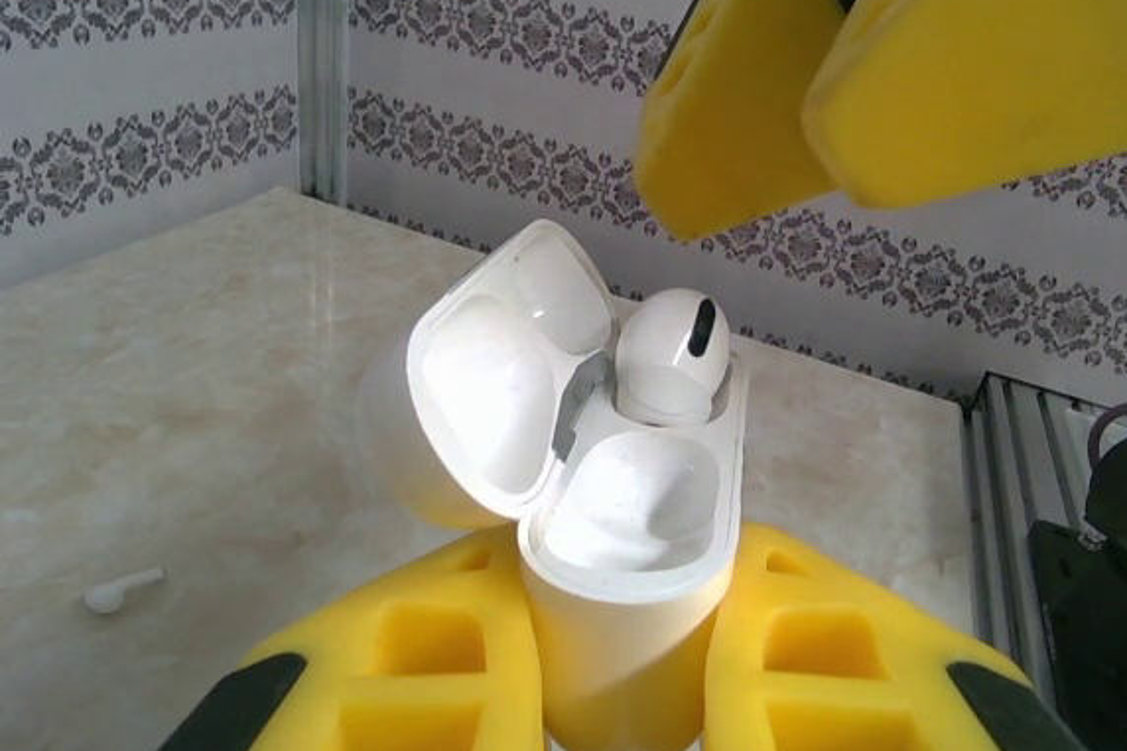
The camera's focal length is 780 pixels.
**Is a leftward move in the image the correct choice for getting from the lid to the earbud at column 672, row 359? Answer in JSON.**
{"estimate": "no"}

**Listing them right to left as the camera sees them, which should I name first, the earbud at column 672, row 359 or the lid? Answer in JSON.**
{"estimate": "the earbud"}

